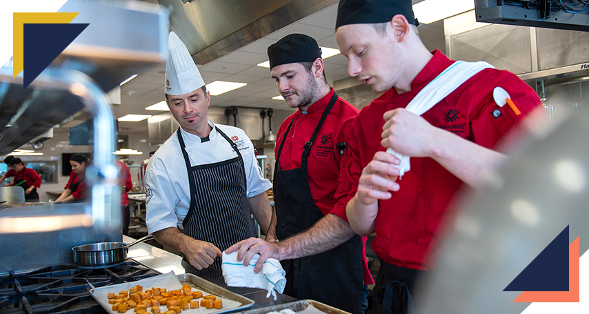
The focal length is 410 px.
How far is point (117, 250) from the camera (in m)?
1.71
